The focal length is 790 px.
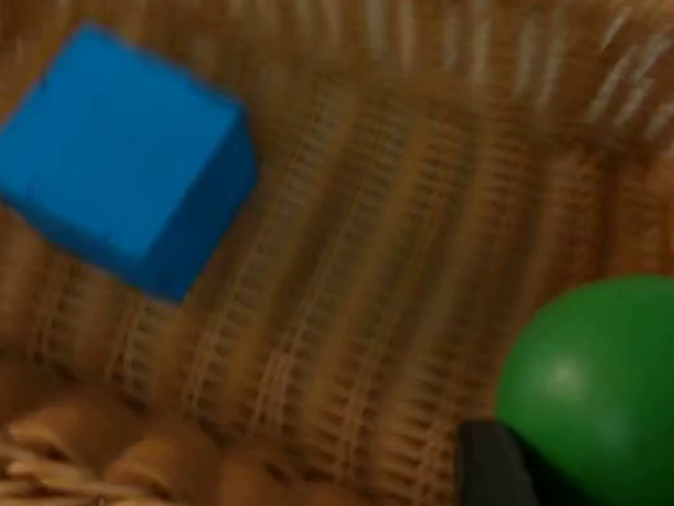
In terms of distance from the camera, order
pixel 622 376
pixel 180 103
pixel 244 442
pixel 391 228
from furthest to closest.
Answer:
pixel 391 228 > pixel 244 442 > pixel 180 103 > pixel 622 376

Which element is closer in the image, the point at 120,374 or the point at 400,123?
the point at 120,374

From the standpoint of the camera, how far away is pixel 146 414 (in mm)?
227

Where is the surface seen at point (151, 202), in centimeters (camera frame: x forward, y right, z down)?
(19.6, -4.5, -1.2)

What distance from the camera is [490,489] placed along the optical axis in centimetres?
9.1

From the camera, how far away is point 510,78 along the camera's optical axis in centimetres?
25.0

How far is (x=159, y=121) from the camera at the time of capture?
8.01 inches

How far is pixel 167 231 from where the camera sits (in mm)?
196

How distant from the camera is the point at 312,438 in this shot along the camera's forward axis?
0.226 metres

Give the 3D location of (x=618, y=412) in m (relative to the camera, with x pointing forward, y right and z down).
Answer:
(0.108, 0.038, 0.022)

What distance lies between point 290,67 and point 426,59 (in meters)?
0.049

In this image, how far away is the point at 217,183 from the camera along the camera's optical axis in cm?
21.4

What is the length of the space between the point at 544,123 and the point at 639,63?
1.48 inches

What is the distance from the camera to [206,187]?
208 mm

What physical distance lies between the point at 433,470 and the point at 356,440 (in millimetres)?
23

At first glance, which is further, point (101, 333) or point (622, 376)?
point (101, 333)

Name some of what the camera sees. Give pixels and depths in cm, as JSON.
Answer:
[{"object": "green ball", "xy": [645, 403], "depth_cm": 10.7}]

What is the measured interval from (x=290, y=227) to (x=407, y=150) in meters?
0.047
